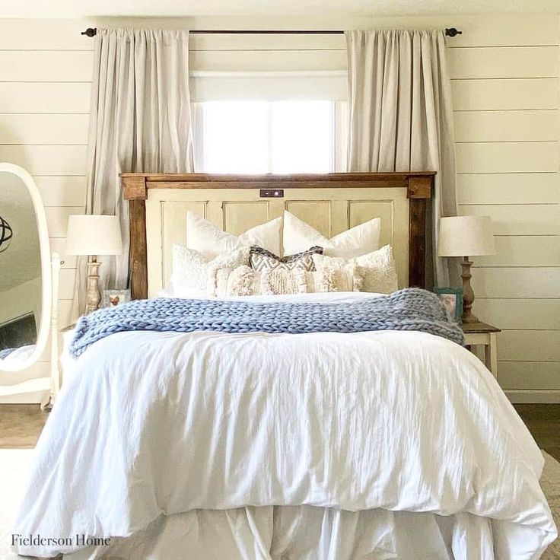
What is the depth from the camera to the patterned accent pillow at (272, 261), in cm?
305.5
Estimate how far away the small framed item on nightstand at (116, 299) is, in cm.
341.6
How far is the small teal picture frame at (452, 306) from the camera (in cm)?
336.1
